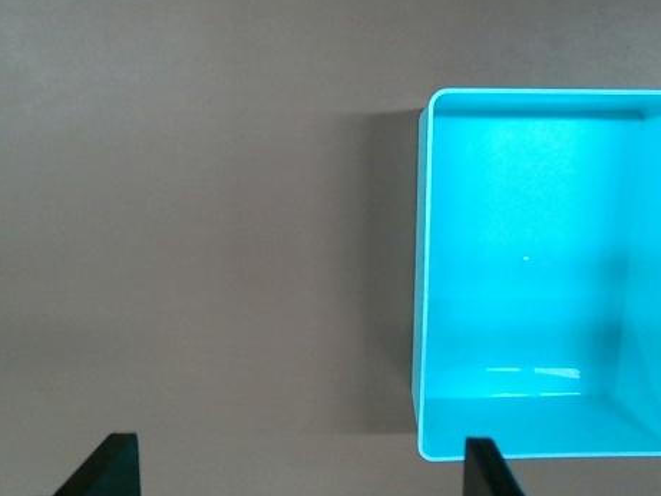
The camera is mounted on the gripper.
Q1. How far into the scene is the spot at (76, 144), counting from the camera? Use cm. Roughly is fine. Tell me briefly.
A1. The spot at (76, 144) lies at roughly 53 cm from the camera.

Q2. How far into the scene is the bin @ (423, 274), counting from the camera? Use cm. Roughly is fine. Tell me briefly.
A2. The bin @ (423, 274) lies at roughly 46 cm from the camera.

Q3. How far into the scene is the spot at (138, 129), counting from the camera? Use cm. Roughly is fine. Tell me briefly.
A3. The spot at (138, 129) lies at roughly 53 cm from the camera.

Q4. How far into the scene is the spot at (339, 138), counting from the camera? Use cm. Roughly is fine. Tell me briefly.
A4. The spot at (339, 138) lies at roughly 53 cm from the camera.

